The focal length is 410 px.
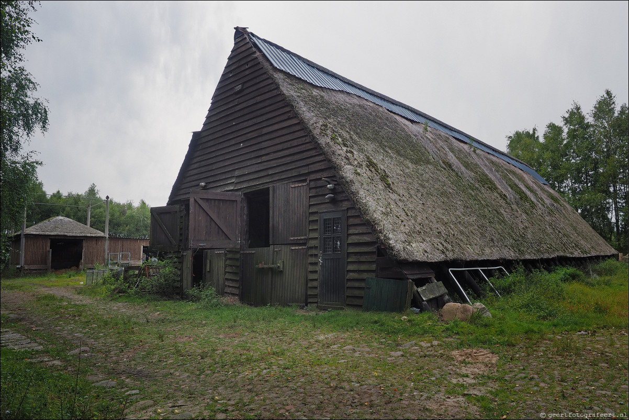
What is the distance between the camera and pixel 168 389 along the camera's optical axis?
493cm

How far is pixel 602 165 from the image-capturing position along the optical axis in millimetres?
35875

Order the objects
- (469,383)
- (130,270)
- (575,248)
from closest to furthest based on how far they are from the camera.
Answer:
(469,383) → (130,270) → (575,248)

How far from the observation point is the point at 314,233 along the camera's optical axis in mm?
11359

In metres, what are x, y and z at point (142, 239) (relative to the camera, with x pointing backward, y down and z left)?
(-37.53, 2.68, 15.88)

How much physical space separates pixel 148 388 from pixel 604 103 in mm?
42100

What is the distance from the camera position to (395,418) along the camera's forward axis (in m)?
3.95

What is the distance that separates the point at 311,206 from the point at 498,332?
5841 mm

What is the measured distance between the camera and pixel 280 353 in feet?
21.2

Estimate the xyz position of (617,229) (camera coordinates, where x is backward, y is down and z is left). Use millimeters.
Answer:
(-36781, 1777, -27412)

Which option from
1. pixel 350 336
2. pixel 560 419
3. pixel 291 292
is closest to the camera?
pixel 560 419

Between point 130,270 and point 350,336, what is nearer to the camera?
point 350,336

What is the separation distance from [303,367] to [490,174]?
55.7 feet

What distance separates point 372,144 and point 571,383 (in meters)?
8.80

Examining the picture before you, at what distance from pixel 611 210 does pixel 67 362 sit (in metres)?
44.1

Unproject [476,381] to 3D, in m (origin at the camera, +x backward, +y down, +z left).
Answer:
(-5.15, 2.17, -2.05)

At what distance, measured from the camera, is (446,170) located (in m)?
15.4

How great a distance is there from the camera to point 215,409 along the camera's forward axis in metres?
4.24

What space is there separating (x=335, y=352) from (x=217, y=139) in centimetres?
1058

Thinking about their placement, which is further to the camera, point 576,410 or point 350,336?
point 350,336

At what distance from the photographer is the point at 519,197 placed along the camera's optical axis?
19.8 meters

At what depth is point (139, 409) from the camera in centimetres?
430
